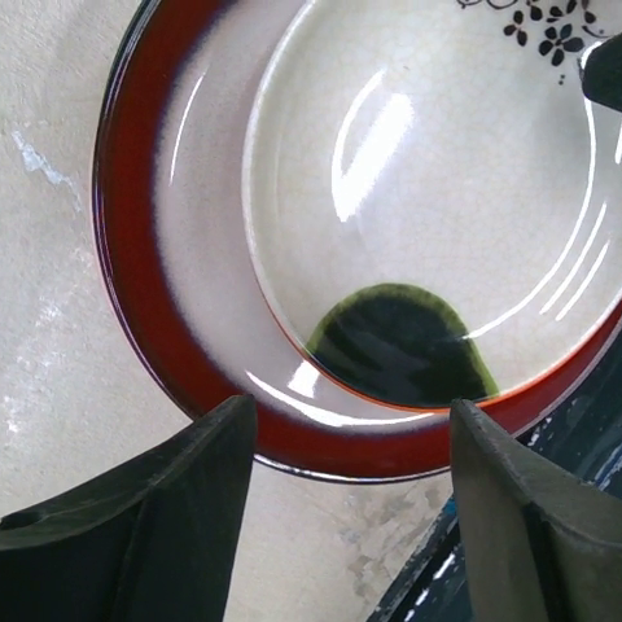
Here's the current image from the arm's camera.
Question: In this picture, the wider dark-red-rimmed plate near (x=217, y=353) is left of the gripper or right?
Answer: left

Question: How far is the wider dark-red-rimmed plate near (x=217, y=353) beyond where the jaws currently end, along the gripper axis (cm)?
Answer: 3.3

